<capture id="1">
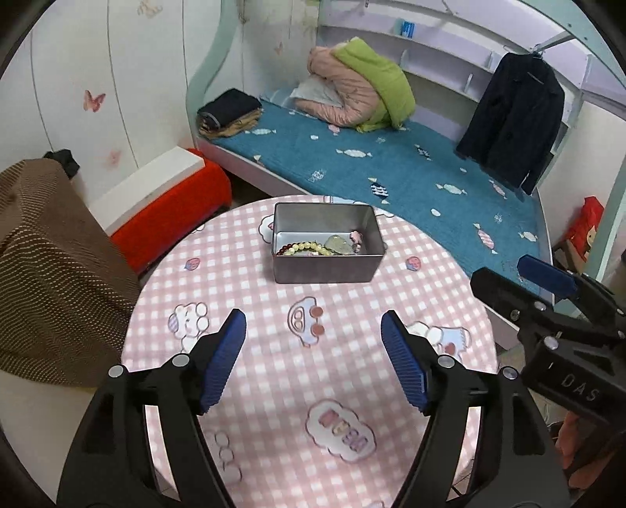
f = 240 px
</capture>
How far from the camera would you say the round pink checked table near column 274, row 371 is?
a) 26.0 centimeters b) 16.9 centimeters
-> a)
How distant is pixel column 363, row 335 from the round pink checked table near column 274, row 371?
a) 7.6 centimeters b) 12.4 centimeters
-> b)
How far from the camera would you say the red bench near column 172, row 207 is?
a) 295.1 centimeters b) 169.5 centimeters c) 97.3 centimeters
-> c)
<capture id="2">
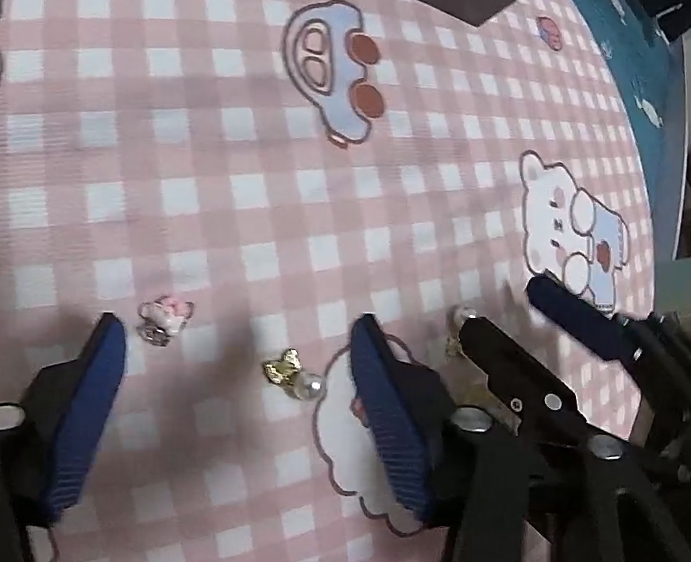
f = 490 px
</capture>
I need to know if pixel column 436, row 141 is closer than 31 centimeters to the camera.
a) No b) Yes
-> b)
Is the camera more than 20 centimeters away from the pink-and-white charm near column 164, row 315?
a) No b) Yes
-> a)
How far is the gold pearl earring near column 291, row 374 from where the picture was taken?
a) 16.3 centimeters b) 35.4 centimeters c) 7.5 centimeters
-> a)
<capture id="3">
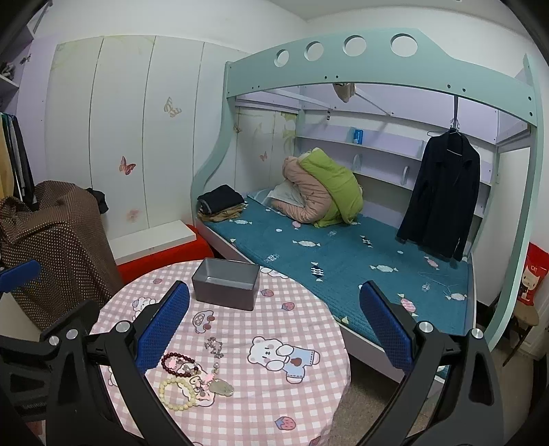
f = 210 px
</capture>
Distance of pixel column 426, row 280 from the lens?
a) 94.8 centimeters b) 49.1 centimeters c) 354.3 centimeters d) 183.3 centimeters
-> a)
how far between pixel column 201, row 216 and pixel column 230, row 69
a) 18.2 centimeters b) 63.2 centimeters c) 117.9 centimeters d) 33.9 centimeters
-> c)
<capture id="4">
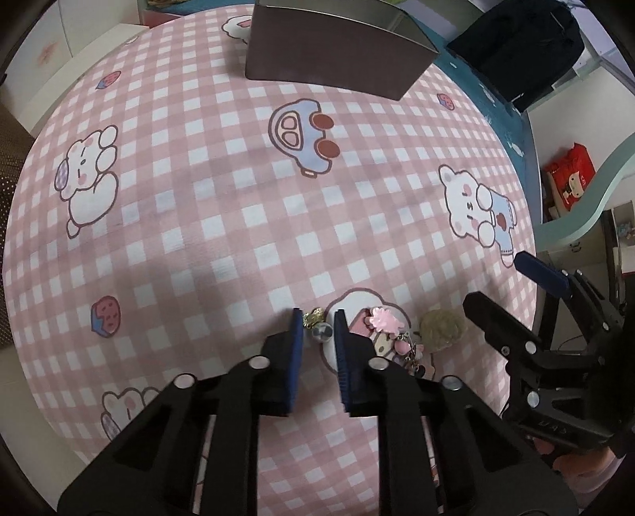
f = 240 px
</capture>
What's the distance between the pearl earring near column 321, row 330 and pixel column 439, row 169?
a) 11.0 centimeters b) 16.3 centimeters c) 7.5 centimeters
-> b)
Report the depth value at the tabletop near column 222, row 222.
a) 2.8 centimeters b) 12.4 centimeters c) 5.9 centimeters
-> b)
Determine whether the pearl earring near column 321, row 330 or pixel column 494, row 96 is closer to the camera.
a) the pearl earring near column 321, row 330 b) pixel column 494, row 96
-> a)
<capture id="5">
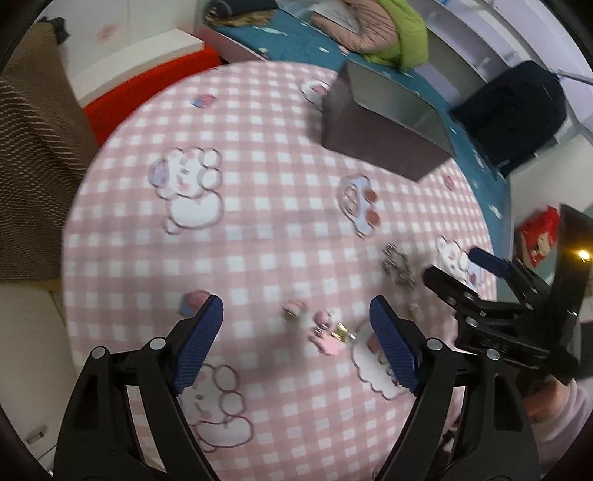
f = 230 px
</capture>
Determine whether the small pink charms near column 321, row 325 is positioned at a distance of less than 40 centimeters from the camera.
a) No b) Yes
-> b)
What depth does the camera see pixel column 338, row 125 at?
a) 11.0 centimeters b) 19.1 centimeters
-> b)
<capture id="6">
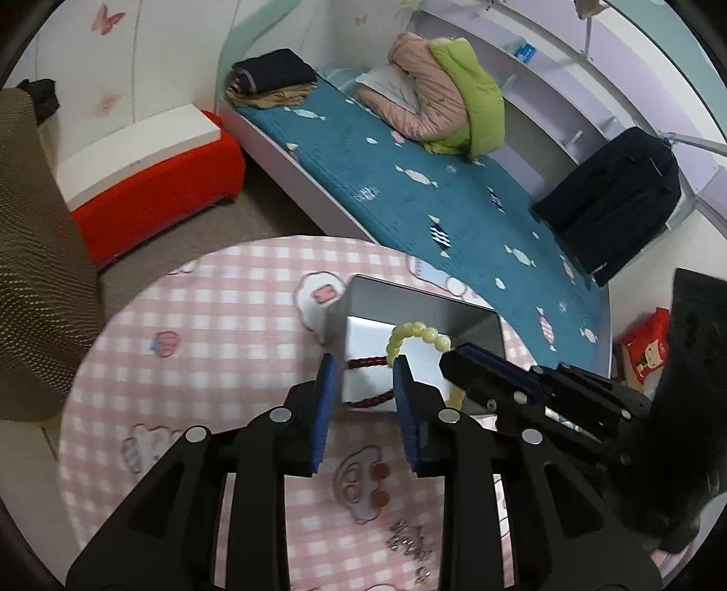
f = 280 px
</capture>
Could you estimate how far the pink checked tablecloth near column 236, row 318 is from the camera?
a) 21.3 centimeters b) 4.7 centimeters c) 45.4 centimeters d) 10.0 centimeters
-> a)
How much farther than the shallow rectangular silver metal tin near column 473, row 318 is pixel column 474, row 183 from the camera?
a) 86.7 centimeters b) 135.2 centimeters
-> a)
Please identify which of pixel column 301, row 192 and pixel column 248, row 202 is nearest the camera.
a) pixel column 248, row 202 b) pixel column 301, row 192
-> b)
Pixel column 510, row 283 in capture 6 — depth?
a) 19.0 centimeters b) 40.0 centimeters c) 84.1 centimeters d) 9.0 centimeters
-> c)
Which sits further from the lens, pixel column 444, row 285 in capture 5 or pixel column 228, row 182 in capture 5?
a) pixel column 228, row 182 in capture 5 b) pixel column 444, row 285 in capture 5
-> a)
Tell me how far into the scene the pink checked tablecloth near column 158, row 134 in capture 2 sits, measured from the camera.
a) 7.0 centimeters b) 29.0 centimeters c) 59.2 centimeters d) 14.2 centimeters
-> d)
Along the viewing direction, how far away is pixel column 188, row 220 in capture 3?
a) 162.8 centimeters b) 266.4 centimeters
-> a)
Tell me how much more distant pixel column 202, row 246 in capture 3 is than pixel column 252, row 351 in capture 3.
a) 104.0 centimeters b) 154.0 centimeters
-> a)
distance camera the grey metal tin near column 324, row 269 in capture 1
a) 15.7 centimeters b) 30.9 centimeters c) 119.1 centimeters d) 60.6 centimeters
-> b)
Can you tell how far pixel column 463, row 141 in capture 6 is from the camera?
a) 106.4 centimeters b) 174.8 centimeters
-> a)
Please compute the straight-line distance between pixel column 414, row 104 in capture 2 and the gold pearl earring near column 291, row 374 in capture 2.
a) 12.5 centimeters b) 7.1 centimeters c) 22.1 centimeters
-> a)
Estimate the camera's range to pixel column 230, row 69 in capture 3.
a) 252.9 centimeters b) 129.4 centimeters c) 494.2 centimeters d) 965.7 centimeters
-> b)
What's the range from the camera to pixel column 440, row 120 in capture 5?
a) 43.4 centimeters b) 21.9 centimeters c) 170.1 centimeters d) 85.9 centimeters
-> b)
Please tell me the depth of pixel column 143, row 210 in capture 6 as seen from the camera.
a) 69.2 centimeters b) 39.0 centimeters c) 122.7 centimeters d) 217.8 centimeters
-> a)
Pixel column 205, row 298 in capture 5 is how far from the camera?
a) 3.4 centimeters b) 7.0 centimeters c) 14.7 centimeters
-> c)
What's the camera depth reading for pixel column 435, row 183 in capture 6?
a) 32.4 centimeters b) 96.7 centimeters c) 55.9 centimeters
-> b)
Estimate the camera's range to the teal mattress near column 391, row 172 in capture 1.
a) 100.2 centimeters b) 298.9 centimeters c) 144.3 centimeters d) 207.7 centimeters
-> a)
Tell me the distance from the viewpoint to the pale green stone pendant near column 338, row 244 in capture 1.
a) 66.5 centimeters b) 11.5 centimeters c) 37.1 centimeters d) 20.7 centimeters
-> c)
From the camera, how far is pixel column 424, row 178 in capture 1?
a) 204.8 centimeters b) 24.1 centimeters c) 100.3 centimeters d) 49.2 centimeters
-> c)
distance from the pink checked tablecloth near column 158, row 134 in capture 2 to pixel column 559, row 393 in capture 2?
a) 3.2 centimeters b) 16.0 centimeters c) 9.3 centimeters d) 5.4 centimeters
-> b)
